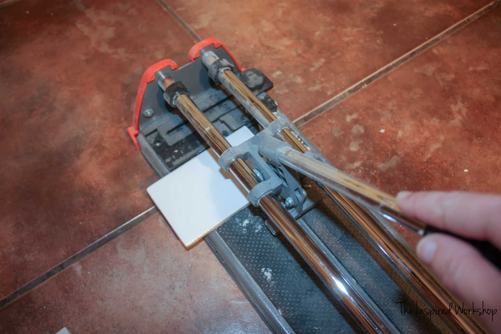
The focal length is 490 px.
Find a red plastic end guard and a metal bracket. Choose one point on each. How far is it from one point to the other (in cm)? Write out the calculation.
Red plastic end guard: pixel (141, 94), depth ≈ 59.1 cm
Metal bracket: pixel (267, 167), depth ≈ 49.7 cm
Gap in the image plane ≈ 17.6 cm
Depth gap = 59.1 - 49.7 = 9.4 cm
Distance = √(gap in the image plane² + depth gap²) = √(17.6² + 9.4²) = 20.0 cm
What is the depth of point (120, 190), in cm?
63.7
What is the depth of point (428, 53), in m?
0.729
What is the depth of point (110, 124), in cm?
69.0
